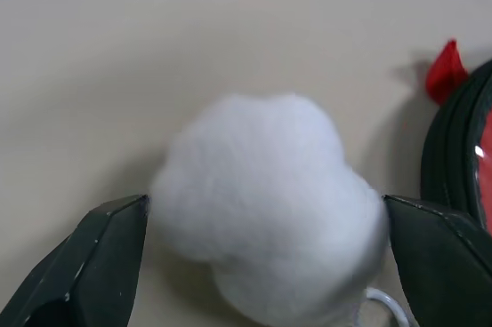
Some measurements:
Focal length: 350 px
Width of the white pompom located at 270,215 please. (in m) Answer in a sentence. The estimated width of the white pompom located at 270,215 is 0.060 m.
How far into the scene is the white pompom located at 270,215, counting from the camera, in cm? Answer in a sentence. The white pompom located at 270,215 sits 7.9 cm from the camera.
